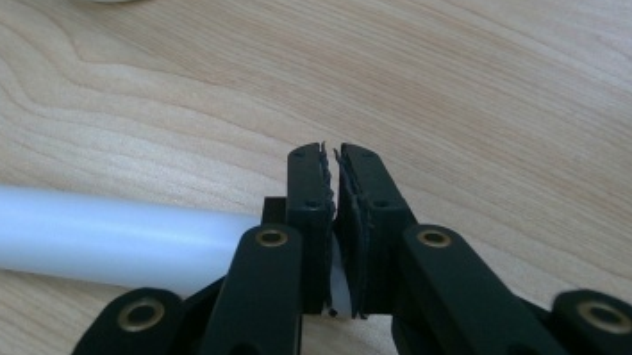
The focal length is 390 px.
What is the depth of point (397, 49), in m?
0.16
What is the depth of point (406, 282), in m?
0.07
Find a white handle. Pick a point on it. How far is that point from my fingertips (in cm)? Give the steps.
Where the fingertips would meet: pixel (328, 173), depth ≈ 11.2 cm
White handle: pixel (81, 236), depth ≈ 10.8 cm
Ahead = object depth - fingertip depth = 10.8 - 11.2 = -0.4 cm
Right of the fingertips ≈ -7.0 cm
Down from the fingertips ≈ 1.7 cm
Distance = √(ahead² + right² + down²) = √((-0.4)² + (-7.0)² + 1.7²) = 7.2 cm
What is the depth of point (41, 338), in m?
0.12
